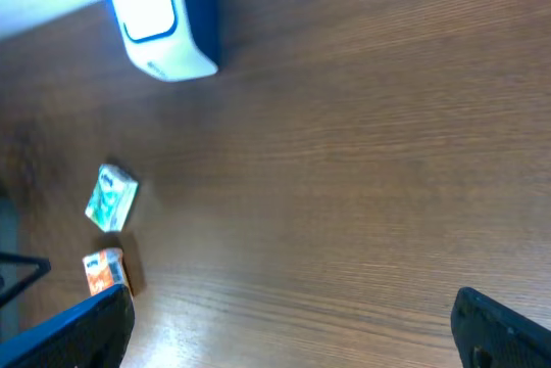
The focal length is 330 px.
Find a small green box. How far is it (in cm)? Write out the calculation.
Position in the image: (115, 188)
Edges: (101, 229), (121, 170)
Size in pixels = √((121 - 101)² + (229 - 170)²) = 62 px
Actual size ≈ 8.1 cm
Depth = focal length × actual size / size in pixels = 330 × 8.1 / 62 = 43.1 cm
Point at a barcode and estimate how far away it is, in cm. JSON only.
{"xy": [115, 271], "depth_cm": 43.6}
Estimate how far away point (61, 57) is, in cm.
51.5
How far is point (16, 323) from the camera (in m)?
0.570
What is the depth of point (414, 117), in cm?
29.9
